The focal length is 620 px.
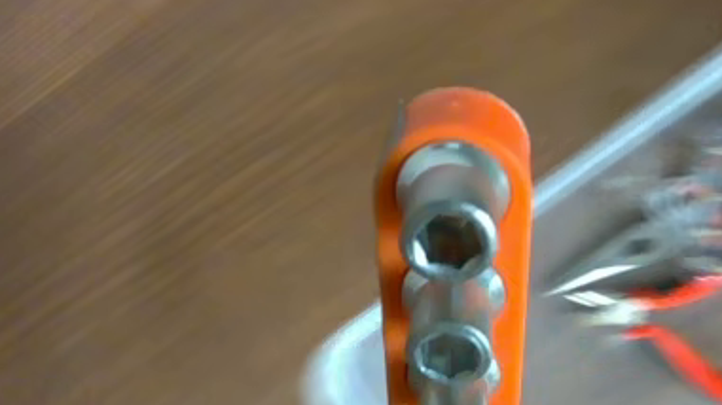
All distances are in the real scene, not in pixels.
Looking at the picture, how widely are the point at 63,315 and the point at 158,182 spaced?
83 mm

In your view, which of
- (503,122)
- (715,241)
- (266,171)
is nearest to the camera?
(503,122)

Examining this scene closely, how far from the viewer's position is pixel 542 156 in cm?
28.0

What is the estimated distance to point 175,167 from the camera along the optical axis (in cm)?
31.0

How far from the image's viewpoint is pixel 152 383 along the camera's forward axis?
1.050ft

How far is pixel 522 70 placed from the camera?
0.280 m

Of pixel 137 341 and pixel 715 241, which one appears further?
pixel 137 341

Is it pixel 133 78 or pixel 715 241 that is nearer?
pixel 715 241

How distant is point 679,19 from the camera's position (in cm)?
26.6

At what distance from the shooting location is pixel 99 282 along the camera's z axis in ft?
1.053

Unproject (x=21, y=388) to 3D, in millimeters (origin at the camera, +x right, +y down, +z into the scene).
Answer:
(-167, 94, 332)

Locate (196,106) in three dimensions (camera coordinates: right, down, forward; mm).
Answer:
(-75, -44, 307)

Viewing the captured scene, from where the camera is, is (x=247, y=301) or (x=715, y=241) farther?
(x=247, y=301)

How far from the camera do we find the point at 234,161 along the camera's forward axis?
305 millimetres

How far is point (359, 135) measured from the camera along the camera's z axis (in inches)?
11.59

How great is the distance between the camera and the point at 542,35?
277 millimetres

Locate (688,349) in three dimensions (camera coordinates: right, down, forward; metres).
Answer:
(0.158, 0.071, 0.272)

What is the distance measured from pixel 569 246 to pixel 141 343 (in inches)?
8.44

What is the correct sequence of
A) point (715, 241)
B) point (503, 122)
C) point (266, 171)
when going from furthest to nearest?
point (266, 171) → point (715, 241) → point (503, 122)

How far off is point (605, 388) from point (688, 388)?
0.134 ft

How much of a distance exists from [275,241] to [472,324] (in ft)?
0.812

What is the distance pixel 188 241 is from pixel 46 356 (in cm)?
9.5

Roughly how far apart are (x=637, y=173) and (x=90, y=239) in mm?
264
